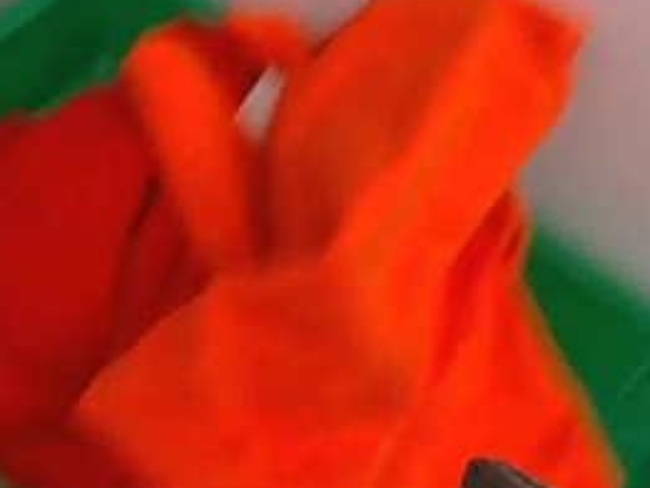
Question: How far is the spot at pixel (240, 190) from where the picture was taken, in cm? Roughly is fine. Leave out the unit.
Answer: 39

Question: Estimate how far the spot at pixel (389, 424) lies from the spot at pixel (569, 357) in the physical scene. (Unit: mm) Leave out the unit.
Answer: 145

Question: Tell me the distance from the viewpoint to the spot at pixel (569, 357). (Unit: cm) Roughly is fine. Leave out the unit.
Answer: 45

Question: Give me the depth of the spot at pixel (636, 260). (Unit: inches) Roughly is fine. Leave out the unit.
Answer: 18

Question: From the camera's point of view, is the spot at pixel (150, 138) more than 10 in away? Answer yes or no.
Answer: Yes

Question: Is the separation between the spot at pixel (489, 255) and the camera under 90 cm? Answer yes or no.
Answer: Yes

